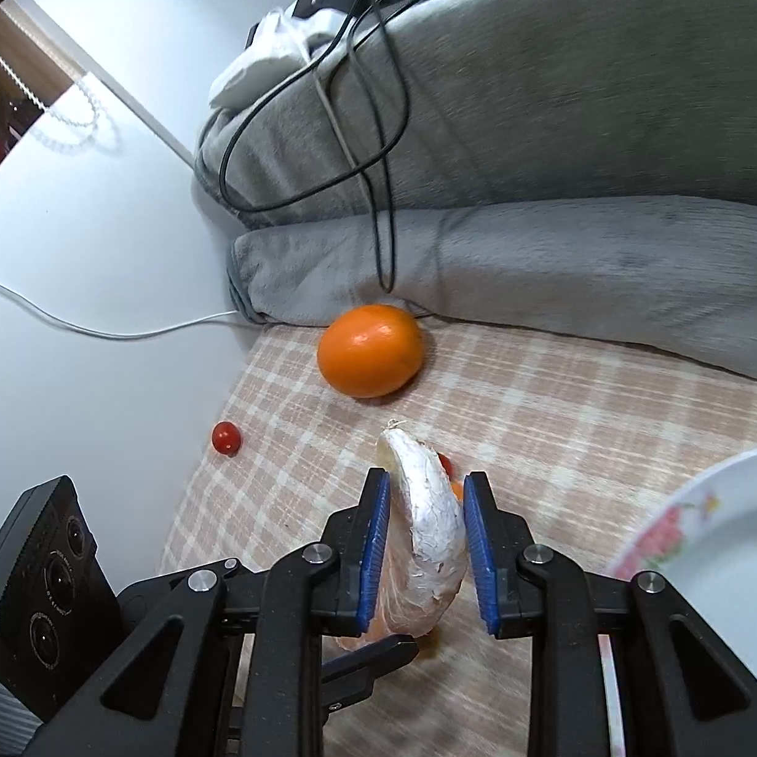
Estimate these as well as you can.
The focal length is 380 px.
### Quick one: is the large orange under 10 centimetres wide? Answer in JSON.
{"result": true}

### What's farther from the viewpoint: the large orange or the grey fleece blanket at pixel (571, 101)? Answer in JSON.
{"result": "large orange"}

